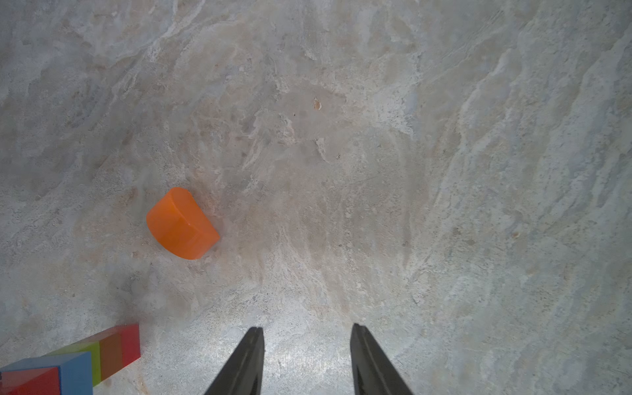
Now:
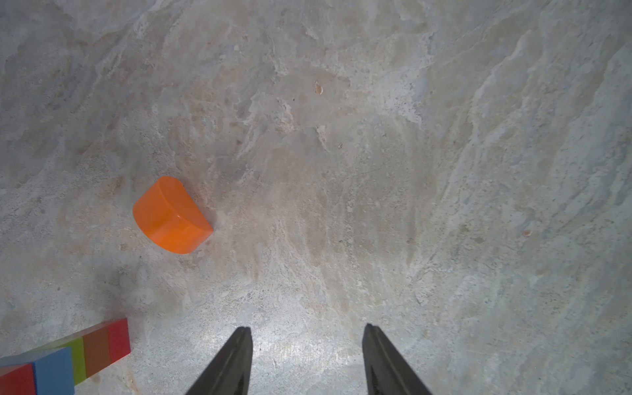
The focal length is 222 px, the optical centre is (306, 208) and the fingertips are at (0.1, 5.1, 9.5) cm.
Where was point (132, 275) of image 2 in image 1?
[144, 281]
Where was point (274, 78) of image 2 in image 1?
[276, 96]
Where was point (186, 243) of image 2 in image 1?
[194, 250]
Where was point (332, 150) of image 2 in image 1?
[331, 161]
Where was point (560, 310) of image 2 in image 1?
[550, 307]
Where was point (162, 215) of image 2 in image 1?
[174, 223]
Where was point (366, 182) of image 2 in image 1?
[363, 189]
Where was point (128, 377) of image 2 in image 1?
[139, 380]
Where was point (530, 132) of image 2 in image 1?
[514, 141]
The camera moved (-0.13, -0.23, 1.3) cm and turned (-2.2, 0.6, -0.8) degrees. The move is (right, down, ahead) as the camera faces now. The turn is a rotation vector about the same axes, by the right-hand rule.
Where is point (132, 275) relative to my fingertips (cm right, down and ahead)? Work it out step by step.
Match in image 1: (144, 281)
Lens distortion: small
Without the rotation = (144, 281) rotated by (2.2, -0.6, 0.8) degrees = (141, 270)
Shift in x = 141 − 132 = 9 px, too small to triangulate
Depth ≈ 22.2 cm
Right of the camera ≈ -17.4 cm
Down from the camera ≈ 6.1 cm
Offset = (right, down, depth) − fingertips = (-17.4, 6.1, 22.2) − (0.1, 5.1, 9.5) = (-17.5, 1.0, 12.7) cm
Is that point where the fingertips would close? no
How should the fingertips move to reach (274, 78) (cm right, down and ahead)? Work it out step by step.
Match in image 1: (276, 96)
Lens distortion: small
Without the rotation = (276, 96) rotated by (2.2, -0.6, 0.8) degrees = (275, 84)
Shift in y = 84 − 78 = 6 px, too small to triangulate
Depth ≈ 21.1 cm
Right of the camera ≈ -3.1 cm
Down from the camera ≈ -11.6 cm
Offset = (right, down, depth) − fingertips = (-3.1, -11.6, 21.1) − (0.1, 5.1, 9.5) = (-3.2, -16.7, 11.6) cm
Is that point where the fingertips would close? no
